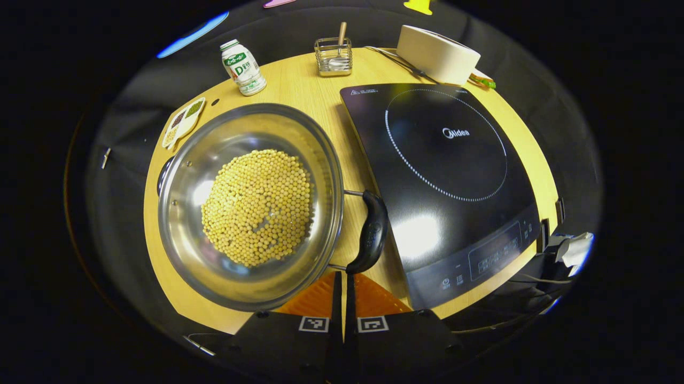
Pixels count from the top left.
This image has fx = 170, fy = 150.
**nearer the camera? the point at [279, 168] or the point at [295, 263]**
point at [295, 263]

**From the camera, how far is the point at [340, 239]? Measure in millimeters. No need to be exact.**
205

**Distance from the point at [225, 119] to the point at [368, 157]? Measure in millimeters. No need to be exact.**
213

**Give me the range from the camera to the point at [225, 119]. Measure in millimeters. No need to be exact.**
181

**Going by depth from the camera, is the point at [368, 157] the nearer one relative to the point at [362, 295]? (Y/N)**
N

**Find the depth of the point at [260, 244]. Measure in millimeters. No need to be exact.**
198

